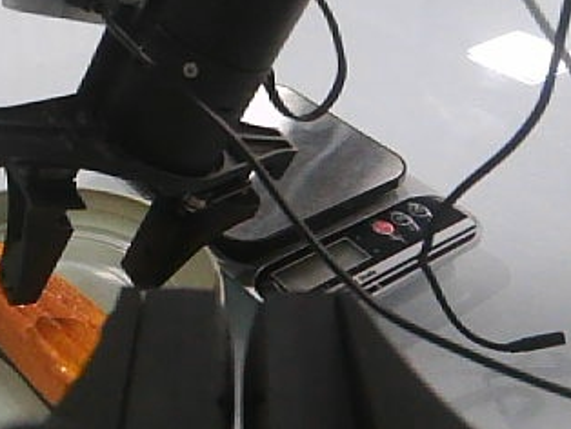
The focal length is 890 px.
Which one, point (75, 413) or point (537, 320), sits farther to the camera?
point (537, 320)

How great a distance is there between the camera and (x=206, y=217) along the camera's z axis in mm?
394

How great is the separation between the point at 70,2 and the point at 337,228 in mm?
205

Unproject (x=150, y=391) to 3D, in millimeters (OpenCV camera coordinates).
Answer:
(-13, 17, 89)

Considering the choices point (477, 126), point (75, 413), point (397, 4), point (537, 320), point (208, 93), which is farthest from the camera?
point (397, 4)

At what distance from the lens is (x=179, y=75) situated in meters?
0.337

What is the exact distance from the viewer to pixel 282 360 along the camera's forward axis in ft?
0.318

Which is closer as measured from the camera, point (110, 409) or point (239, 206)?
point (110, 409)

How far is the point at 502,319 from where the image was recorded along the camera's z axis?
1.609 feet

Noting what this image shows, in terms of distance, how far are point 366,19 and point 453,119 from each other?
0.610 ft

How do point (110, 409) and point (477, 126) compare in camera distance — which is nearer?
point (110, 409)

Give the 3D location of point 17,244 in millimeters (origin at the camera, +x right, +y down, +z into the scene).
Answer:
(-115, 13, 379)

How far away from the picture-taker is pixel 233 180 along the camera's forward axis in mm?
397

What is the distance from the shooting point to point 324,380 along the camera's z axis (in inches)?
3.70

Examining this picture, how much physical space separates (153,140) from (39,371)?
119 mm

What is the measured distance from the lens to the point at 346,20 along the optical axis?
0.801m

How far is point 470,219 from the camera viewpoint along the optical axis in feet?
1.708

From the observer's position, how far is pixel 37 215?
0.363 m

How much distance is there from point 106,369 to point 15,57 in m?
0.675

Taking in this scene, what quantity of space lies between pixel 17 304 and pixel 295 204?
0.169 m

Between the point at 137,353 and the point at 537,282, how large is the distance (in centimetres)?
45.0

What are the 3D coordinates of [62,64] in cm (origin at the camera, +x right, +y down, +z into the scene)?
(-18.2, -12.2, 71.3)

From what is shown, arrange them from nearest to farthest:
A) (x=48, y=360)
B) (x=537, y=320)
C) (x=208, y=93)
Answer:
(x=208, y=93) → (x=48, y=360) → (x=537, y=320)
